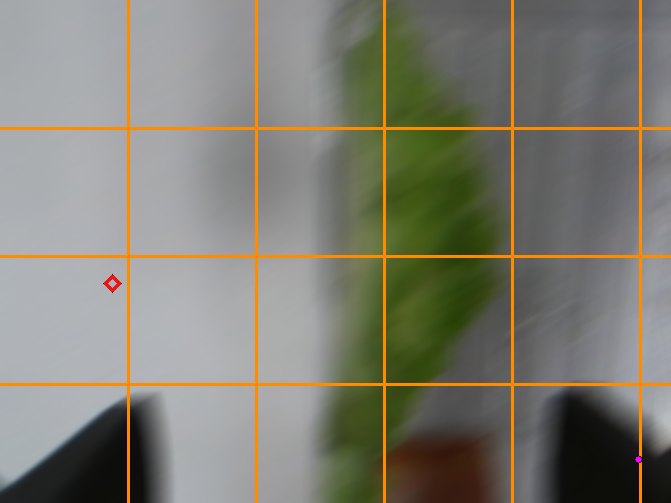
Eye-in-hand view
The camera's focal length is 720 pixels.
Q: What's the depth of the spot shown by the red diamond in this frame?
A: The camera is 201 millimetres from the spot shown by the red diamond.
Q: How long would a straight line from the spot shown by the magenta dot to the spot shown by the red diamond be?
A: 149 millimetres
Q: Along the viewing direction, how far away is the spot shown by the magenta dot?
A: It's about 92 millimetres away.
